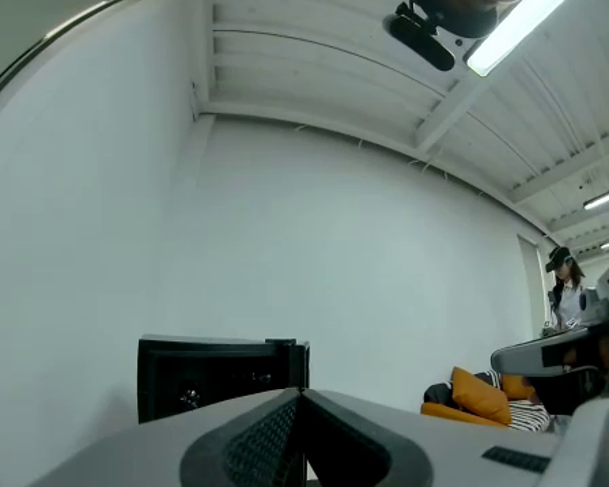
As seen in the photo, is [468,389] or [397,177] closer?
[468,389]

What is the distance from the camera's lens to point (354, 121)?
64.76 inches

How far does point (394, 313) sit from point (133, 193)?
1683 millimetres

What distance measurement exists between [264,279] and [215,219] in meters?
0.496

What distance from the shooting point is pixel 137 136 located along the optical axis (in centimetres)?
75.6

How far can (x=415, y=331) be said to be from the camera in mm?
1313

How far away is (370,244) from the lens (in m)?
1.467

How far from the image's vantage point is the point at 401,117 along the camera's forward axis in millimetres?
1657

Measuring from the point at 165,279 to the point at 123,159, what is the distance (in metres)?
0.655

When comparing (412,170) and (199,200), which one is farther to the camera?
(412,170)

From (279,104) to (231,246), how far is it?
1.203 m

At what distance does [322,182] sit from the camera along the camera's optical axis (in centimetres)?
155.9

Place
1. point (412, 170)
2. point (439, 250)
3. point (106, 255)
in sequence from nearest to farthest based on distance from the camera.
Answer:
point (106, 255) → point (439, 250) → point (412, 170)

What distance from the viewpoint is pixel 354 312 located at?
125.2cm

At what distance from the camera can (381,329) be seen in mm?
1254

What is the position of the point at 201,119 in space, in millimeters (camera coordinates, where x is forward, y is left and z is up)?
(1480, 797, 1034)

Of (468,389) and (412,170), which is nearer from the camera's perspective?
(468,389)

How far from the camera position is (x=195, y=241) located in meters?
1.163

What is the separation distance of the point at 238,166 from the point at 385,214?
3.810 feet

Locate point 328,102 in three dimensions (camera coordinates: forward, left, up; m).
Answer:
(1.602, -0.201, 1.174)

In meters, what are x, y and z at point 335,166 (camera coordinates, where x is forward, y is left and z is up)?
(1.651, -0.245, 0.622)

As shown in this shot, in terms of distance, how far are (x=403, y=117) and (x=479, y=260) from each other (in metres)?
1.542

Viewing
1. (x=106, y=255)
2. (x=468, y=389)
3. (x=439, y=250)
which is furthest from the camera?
(x=439, y=250)
